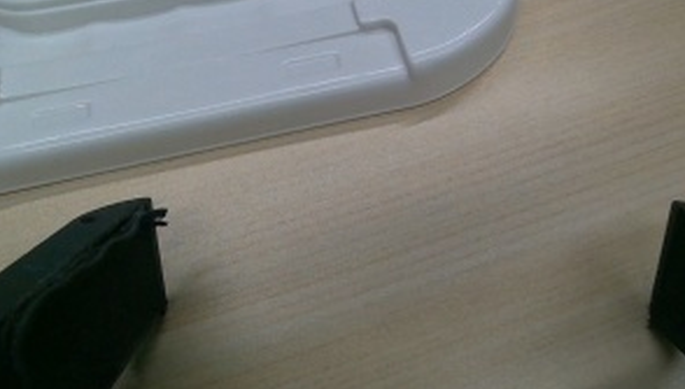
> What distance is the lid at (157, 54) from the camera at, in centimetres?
About 11.9 centimetres
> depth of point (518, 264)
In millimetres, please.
About 101 millimetres
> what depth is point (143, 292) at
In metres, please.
About 0.080 metres
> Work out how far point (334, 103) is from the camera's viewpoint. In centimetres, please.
About 11.3 centimetres
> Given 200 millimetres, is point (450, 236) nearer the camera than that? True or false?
True
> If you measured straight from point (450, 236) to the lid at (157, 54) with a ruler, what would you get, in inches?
About 3.1 inches
